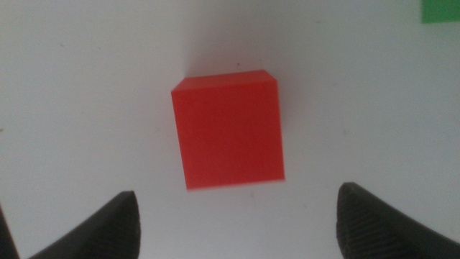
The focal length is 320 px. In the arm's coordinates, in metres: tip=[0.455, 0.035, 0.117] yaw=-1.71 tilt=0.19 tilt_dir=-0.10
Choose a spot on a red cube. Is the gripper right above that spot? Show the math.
Red cube: at (229, 129)
Where the gripper would land: (241, 180)
Error right in the image ≈ -0.004 m
Error up in the image ≈ 0.024 m
Image right, in the arm's axes = (cos(yaw), sin(yaw)) = (cos(-1.71), sin(-1.71)) = (-0.139, -0.990)
Image up, in the arm's axes = (-sin(yaw), cos(yaw)) = (0.990, -0.139)
Move = error right × image right + error up × image up = -0.004 × (-0.139, -0.990) + 0.024 × (0.990, -0.139) = (0.024, 0.001) m
New position = tip + move = (0.455, 0.035) + (0.024, 0.001) = (0.479, 0.036) m
Distance to move = √(0.024² + 0.001²) = 0.024 m
Lined up (within 0.02 m)? 0.024 ≥ 0.02, so no
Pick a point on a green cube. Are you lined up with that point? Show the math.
Green cube: at (439, 11)
Where the gripper would land: (241, 180)
Error right in the image ≈ 0.114 m
Error up in the image ≈ 0.075 m
Image right, in the arm's axes = (cos(yaw), sin(yaw)) = (cos(-1.71), sin(-1.71)) = (-0.139, -0.990)
Image up, in the arm's axes = (-sin(yaw), cos(yaw)) = (0.990, -0.139)
Move = error right × image right + error up × image up = 0.114 × (-0.139, -0.990) + 0.075 × (0.990, -0.139) = (0.058, -0.123) m
New position = tip + move = (0.455, 0.035) + (0.058, -0.123) = (0.513, -0.088) m
Distance to move = √(0.058² + (-0.123)²) = 0.136 m
Lined up (within 0.02 m)? 0.136 ≥ 0.02, so no
